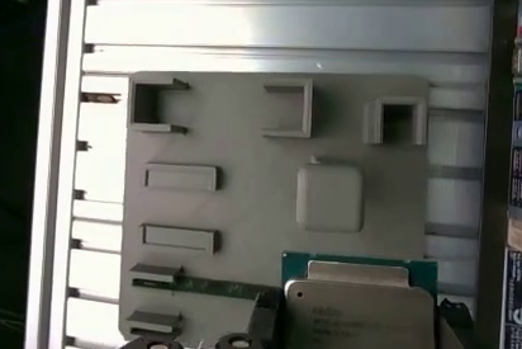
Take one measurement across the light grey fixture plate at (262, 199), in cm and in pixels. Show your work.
Actual span ≈ 21.1 cm
Opposite edges: (124, 207), (424, 213)
Span in the image = sqrt((424 - 124)^2 + (213 - 207)^2) = 300 px
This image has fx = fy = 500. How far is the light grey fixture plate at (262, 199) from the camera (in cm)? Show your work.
Depth = focal length * actual span / span in the image = 500 * 21.1 / 300 = 35.2 cm
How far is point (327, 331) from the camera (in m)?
0.158
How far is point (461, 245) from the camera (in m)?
0.330
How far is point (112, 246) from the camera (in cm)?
39.3
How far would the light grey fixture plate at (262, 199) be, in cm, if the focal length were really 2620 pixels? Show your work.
Depth = focal length * actual span / span in the image = 2620 * 21.1 / 300 = 184.3 cm
